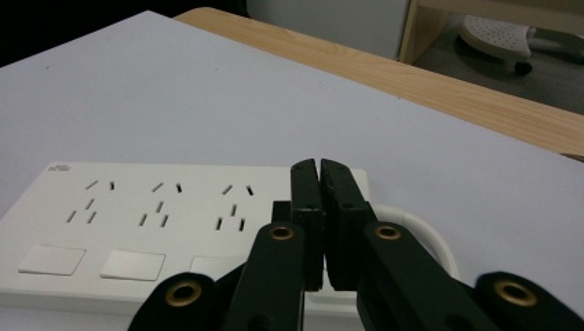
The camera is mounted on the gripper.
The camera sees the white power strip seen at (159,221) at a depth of 16.5 cm.
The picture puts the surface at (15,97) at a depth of 30.8 cm.
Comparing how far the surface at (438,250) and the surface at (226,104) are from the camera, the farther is the surface at (226,104).
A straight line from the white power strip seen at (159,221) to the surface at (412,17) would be 130.8 cm long.
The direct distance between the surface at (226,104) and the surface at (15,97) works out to 22.7 cm.
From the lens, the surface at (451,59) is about 145.5 cm away.
